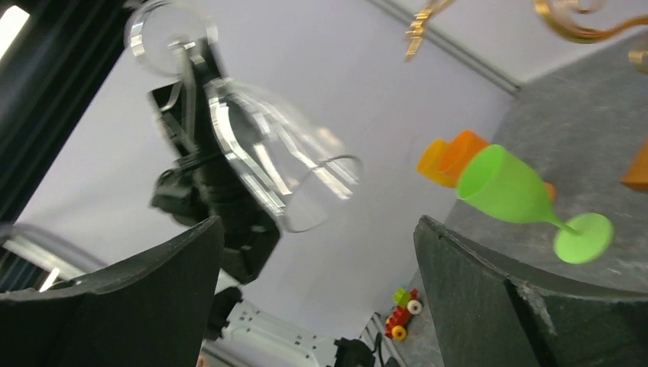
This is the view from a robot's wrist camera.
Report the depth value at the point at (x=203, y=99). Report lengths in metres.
~0.26 metres
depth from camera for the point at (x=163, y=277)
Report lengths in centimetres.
~9 centimetres
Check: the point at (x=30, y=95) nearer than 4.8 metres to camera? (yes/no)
Yes
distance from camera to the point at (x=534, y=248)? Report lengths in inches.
~20 inches
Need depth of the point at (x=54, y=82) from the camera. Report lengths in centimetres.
~203 centimetres
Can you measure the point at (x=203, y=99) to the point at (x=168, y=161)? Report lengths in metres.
~0.67 metres
